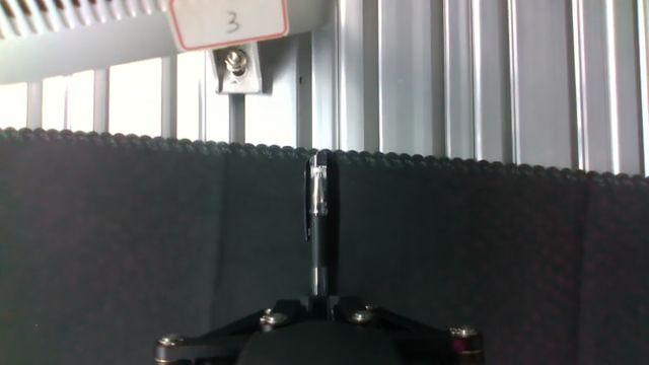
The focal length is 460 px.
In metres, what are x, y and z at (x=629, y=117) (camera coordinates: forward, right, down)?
(0.268, 0.176, -0.036)

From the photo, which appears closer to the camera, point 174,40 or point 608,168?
point 174,40

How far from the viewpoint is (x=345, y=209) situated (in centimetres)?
26.7

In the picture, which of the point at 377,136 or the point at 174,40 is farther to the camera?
the point at 377,136

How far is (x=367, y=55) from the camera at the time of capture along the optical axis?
27.2 cm

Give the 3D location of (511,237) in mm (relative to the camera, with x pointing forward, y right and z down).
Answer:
(264, 106, 34)

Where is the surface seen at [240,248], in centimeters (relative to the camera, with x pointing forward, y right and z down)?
(26.5, -5.0, 4.1)

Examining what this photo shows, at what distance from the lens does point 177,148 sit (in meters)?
0.268

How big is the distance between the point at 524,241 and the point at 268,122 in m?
0.164

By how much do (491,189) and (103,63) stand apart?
22.3 centimetres

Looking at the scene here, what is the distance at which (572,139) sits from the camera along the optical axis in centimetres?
26.8

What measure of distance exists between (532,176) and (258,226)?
0.162 metres

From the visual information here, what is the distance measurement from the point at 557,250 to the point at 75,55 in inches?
10.18

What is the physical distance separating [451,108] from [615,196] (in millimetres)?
106

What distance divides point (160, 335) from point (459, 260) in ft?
0.578

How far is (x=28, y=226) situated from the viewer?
26.6cm

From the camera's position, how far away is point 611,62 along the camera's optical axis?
0.886 feet

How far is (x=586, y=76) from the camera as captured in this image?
270 mm

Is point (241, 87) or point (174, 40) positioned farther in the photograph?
point (241, 87)

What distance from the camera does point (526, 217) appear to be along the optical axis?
0.869ft

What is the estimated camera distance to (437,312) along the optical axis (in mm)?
262
